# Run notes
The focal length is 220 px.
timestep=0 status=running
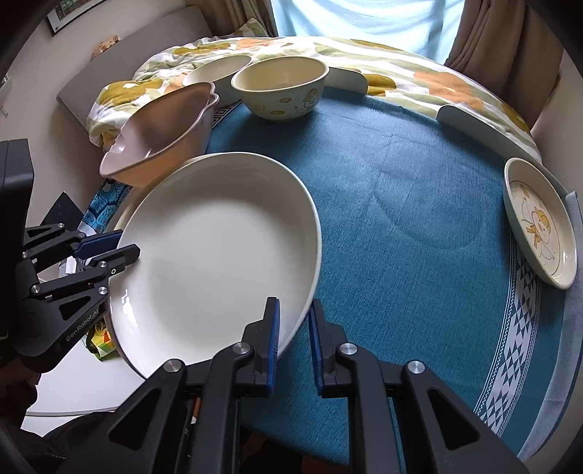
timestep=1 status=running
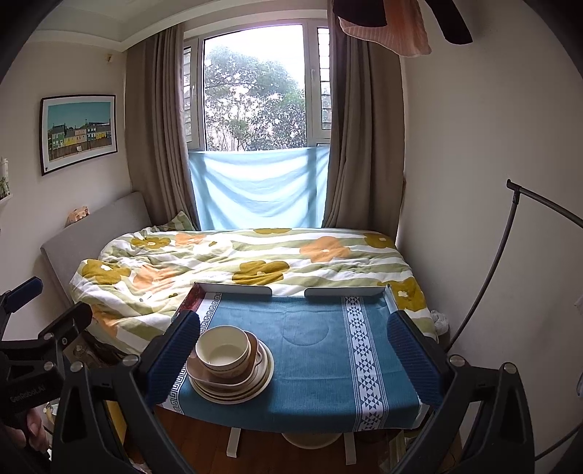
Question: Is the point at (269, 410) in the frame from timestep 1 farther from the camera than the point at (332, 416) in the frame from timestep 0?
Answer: yes

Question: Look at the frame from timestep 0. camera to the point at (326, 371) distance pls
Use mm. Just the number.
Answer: 69

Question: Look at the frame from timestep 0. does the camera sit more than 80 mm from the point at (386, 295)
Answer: yes

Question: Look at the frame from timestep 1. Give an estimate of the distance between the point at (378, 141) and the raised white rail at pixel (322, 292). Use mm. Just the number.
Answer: 1176

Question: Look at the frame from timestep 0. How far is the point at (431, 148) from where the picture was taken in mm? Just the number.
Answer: 196

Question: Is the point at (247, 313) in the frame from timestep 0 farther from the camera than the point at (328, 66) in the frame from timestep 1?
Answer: no

